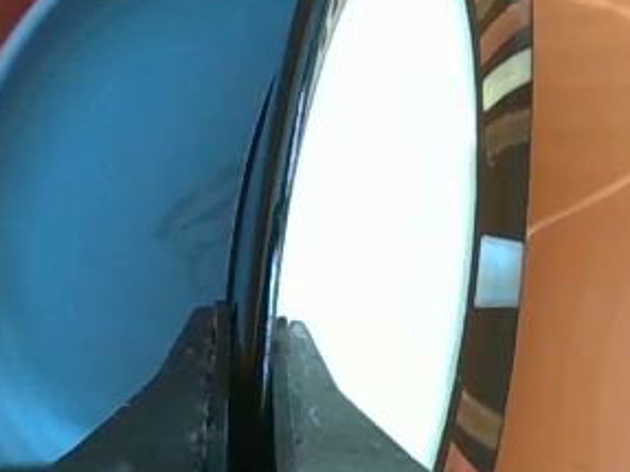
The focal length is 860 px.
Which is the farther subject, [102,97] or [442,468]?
[442,468]

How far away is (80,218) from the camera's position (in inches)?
8.60

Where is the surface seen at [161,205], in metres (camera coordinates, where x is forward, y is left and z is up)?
(0.239, 0.043, 0.009)

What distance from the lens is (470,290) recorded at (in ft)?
0.91

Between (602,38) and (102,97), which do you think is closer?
(102,97)

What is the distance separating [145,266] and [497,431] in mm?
137

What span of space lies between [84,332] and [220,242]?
52mm

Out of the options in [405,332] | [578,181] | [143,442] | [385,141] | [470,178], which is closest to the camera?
[143,442]

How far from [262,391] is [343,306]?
9.3 cm

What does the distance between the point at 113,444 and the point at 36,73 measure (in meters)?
0.13

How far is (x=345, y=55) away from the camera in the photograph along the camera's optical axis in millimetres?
176

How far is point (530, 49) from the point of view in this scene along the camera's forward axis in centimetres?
26.9

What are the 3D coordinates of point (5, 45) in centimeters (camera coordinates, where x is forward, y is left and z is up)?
(18.6, 6.9, 4.3)

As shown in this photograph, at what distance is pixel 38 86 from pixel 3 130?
15mm

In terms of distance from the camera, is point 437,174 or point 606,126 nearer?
point 437,174

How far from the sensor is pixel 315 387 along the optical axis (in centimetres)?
10.6

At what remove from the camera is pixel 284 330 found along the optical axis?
12.9 centimetres

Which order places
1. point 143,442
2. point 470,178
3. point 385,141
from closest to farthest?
point 143,442
point 385,141
point 470,178

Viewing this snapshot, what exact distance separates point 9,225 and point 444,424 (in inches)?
5.79

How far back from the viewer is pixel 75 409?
0.722 ft

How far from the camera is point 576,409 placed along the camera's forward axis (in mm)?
308

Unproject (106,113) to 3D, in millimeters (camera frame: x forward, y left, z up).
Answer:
(219, 54, 32)

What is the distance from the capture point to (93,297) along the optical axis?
0.23 m
